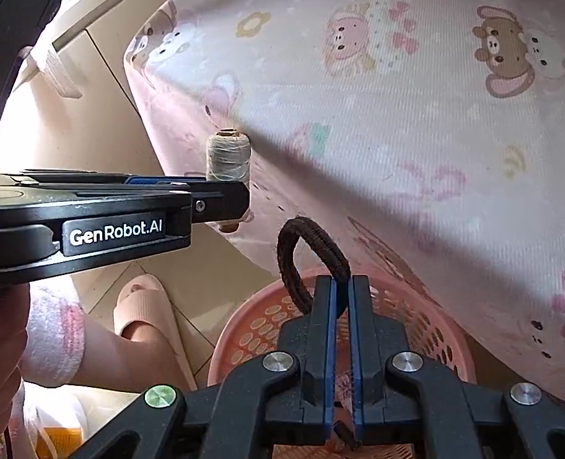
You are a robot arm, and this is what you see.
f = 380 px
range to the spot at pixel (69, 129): 46.3 cm
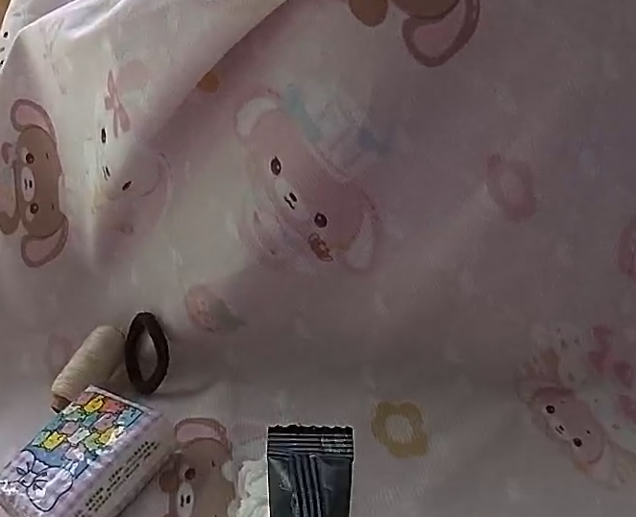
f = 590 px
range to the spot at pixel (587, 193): 21.9 cm
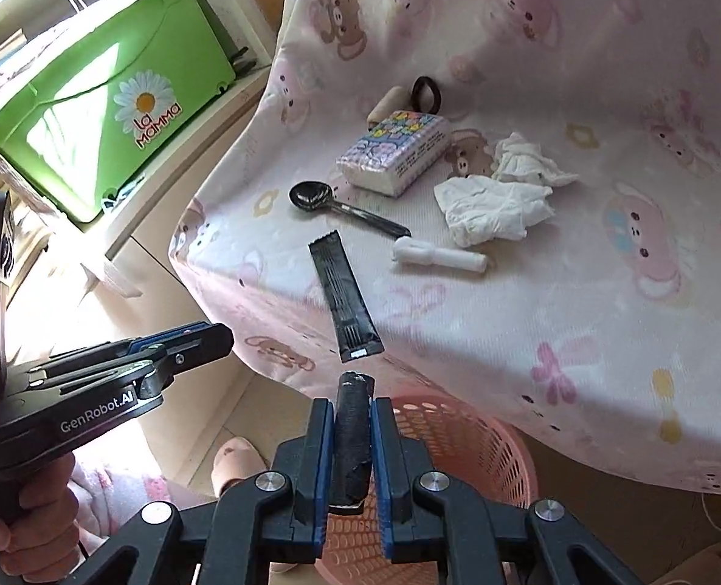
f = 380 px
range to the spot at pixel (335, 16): 29.8 cm
